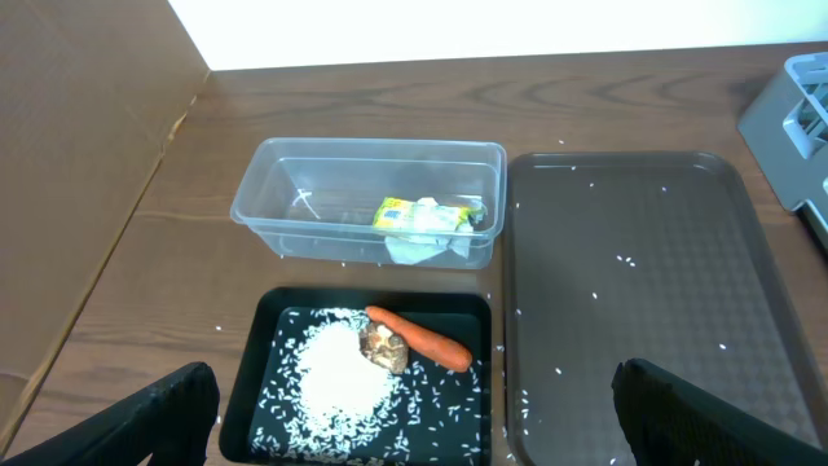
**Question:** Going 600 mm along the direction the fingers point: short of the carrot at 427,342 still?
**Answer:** no

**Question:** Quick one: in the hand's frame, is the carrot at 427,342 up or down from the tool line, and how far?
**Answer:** down: 235 mm

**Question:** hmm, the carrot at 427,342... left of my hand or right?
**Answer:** right

